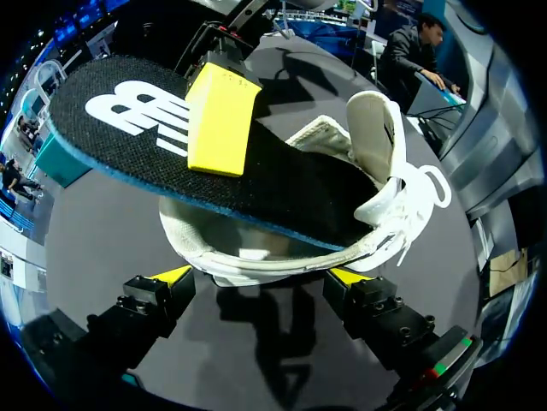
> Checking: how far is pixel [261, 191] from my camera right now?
Around 0.070 meters.
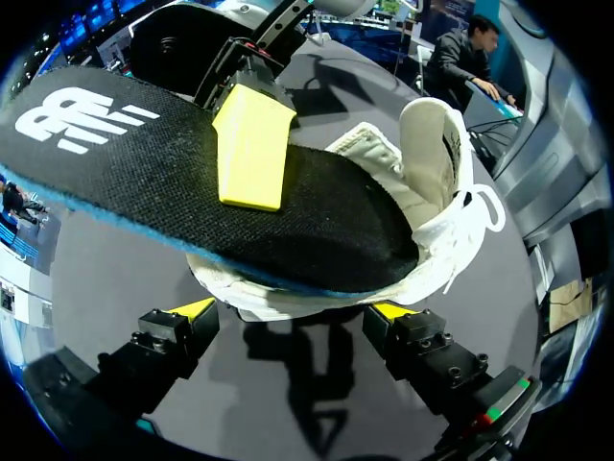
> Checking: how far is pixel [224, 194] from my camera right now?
Around 0.054 meters.
